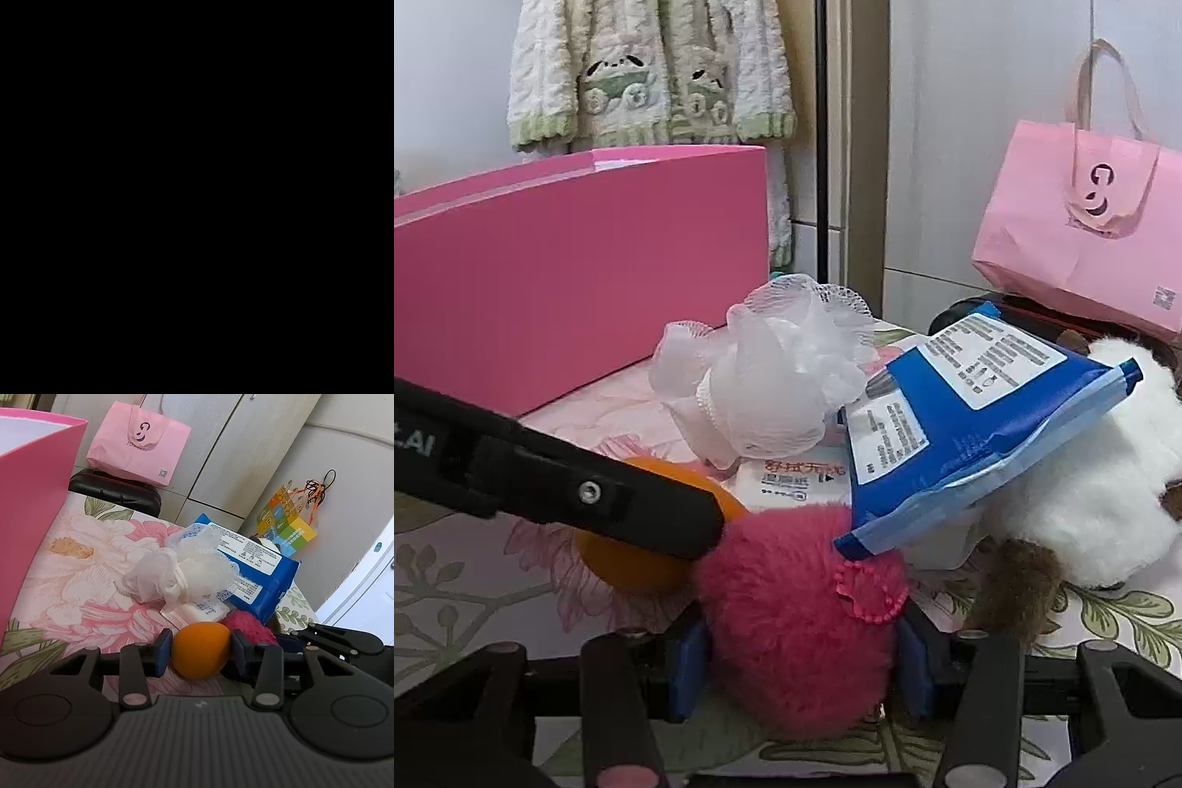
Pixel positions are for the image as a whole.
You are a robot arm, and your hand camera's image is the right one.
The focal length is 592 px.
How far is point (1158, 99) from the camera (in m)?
0.594
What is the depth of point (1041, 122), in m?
0.728
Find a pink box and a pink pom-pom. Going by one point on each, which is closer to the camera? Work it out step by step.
Pink box: pixel (538, 304), depth ≈ 25.2 cm
Pink pom-pom: pixel (799, 618), depth ≈ 12.1 cm
Comparison: 12.1 < 25.2
Closer to the camera: pink pom-pom
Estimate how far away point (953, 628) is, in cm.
16.6
